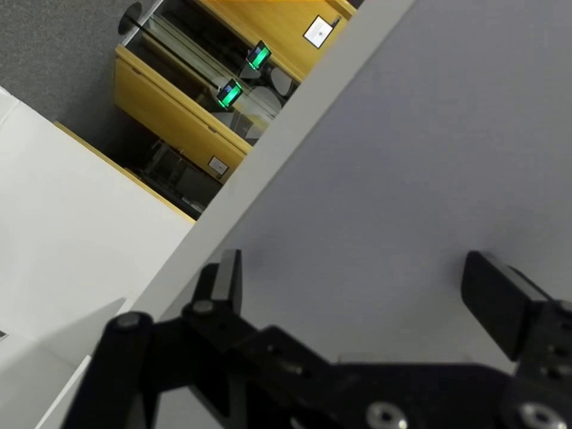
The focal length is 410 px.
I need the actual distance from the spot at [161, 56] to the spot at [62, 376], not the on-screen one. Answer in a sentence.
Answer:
The segment joining the spot at [161, 56] and the spot at [62, 376] has a length of 14.0ft.
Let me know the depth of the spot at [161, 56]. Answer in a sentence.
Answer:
The distance between the lens and the spot at [161, 56] is 15.4ft.
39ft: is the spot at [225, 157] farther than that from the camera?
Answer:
No.
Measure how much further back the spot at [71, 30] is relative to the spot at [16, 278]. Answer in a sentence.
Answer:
The camera's distance to the spot at [71, 30] is greater than its distance to the spot at [16, 278] by 6.4ft.
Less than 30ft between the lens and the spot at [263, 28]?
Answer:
Yes.
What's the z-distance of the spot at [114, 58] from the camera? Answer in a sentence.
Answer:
In camera coordinates, the spot at [114, 58] has a depth of 14.3ft.
